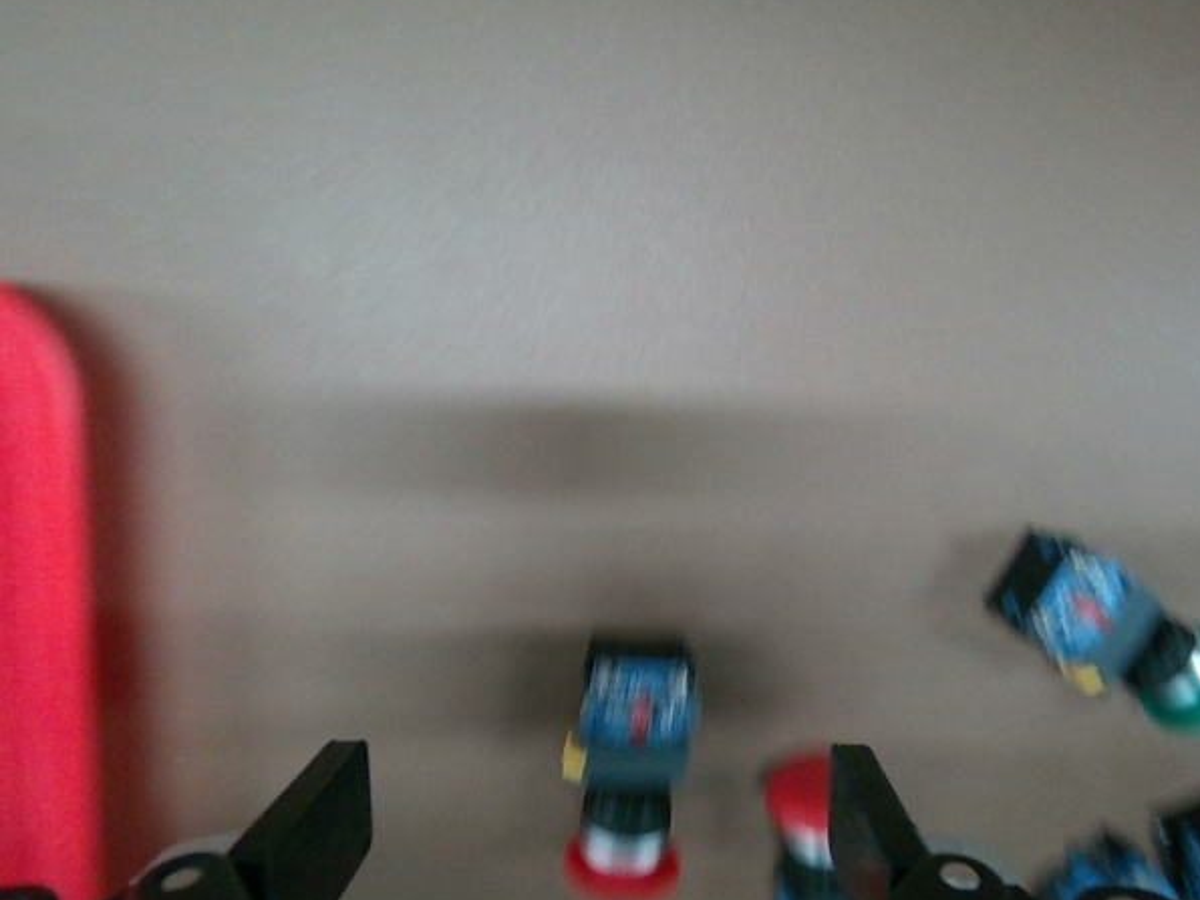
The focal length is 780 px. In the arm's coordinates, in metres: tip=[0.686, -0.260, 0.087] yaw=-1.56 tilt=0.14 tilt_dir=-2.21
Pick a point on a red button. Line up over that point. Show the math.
Red button: pixel (631, 752)
Where the gripper would land: (586, 602)
Gap right in the image ≈ 0.012 m
Gap up in the image ≈ -0.039 m
Image right, in the arm's axes = (cos(yaw), sin(yaw)) = (cos(-1.56), sin(-1.56)) = (0.011, -1.000)
Image up, in the arm's axes = (-sin(yaw), cos(yaw)) = (1.000, 0.011)
Move = gap right × image right + gap up × image up = 0.012 × (0.011, -1.000) + (-0.039) × (1.000, 0.011) = (-0.039, -0.012) m
Target = tip + move = (0.686, -0.260) + (-0.039, -0.012) = (0.647, -0.272) m
Length of the move = √((-0.039)² + (-0.012)²) = 0.041 m
Lined up already (within 0.02 m)? 0.041 ≥ 0.02, so no
